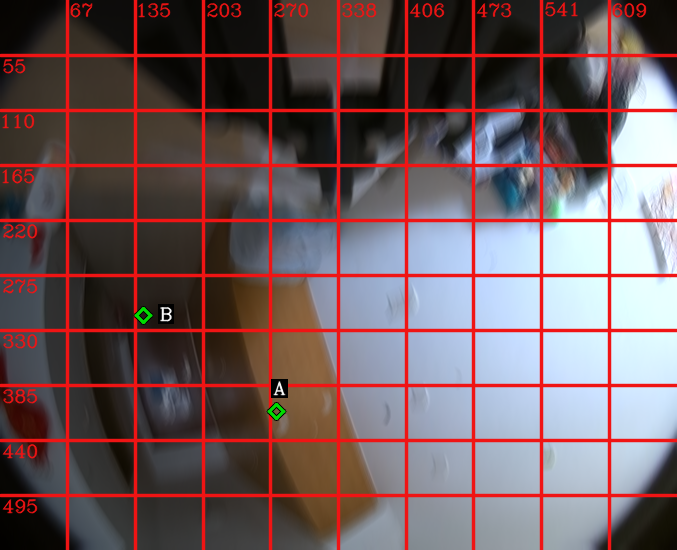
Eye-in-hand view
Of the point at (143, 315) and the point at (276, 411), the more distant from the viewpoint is the point at (143, 315).
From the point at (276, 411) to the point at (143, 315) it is 2.92 metres.
